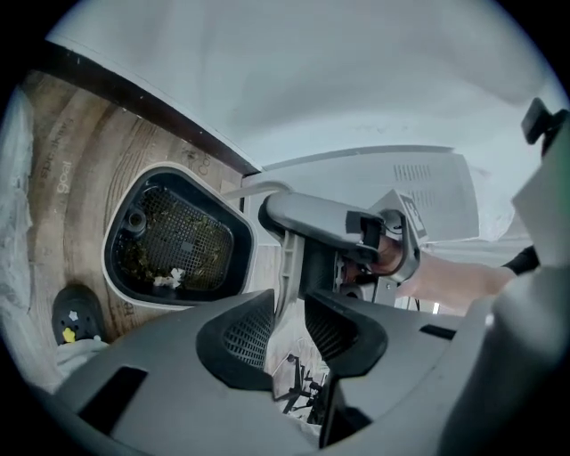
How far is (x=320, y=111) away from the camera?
242 millimetres

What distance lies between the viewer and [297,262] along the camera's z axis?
0.102 meters

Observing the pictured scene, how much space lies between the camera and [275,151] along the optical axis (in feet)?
1.292

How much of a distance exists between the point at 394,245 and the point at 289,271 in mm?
104

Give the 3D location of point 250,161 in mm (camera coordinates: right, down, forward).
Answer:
(-129, -228, 431)

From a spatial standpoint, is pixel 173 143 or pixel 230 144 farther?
pixel 230 144

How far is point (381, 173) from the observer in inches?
12.90

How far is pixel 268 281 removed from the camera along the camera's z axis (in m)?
0.608

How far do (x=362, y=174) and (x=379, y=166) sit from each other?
0.201 ft

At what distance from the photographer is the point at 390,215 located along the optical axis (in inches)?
4.66

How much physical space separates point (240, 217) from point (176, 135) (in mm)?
298

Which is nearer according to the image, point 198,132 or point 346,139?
point 198,132

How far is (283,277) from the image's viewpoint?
102 mm

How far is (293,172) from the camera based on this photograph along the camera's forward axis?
43.0cm

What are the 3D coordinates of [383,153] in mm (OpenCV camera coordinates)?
(287, -222, 325)

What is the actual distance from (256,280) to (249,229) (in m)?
0.346

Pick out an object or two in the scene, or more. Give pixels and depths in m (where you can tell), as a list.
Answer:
- black shoe [77,316]
- handle [289,254]: 0.104 m

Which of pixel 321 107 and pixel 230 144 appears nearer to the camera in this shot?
pixel 321 107
